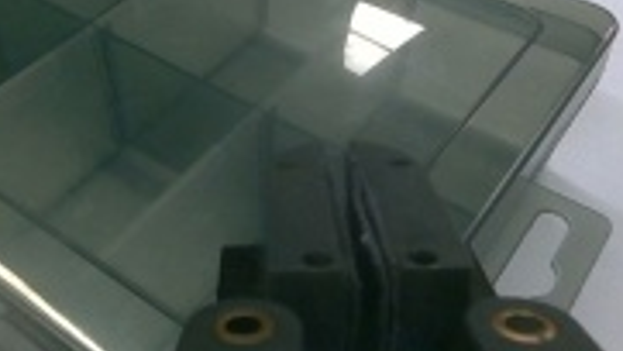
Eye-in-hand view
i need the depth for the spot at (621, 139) About 8.2 in
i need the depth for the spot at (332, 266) About 3.0 in
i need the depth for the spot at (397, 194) About 3.6 in
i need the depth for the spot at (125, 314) About 3.9 in
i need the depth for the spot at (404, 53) About 6.6 in
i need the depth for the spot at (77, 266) About 4.2 in
